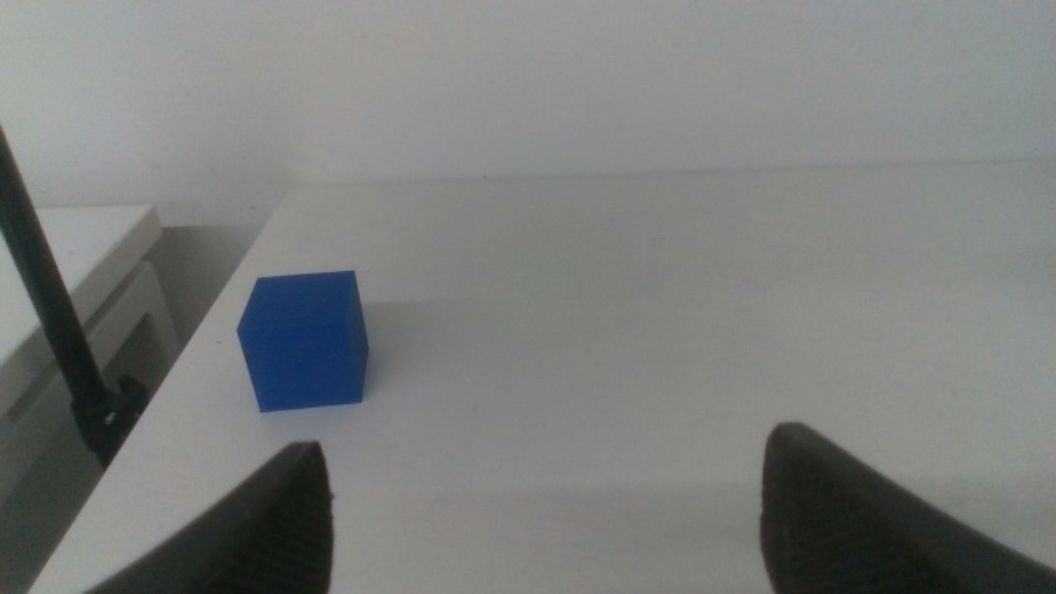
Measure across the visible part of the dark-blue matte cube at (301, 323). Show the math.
Actual size ≈ 6.9 cm
Opposite edges: (296, 276), (310, 407)
Size in the image = √((310 - 296)² + (407 - 276)²) = 132 px
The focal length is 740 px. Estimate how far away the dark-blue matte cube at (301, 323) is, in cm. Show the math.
Distance from the camera = focal length · actual size / size in the image = 740 · 6.9 / 132 = 38.7 cm
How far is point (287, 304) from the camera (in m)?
0.376
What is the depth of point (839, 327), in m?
0.424
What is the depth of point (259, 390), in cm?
37.7
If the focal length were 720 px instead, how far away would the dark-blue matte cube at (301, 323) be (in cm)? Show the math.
Distance from the camera = focal length · actual size / size in the image = 720 · 6.9 / 132 = 37.6 cm
